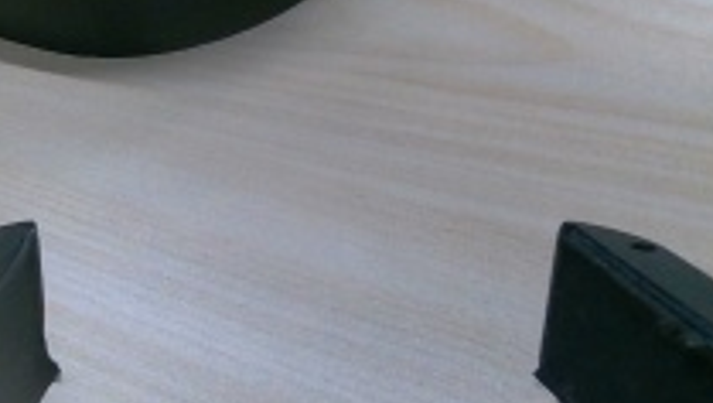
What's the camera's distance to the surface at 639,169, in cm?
17.7 cm
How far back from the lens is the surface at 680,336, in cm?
7.8 cm
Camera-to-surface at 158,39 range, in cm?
19.5 cm
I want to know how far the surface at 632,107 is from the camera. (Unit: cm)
18.4 cm
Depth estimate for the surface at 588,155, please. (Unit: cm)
17.9 cm
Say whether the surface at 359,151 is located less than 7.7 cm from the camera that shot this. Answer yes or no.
no
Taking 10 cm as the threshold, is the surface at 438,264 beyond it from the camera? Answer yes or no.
yes
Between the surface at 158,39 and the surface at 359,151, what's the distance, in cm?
6.4 cm
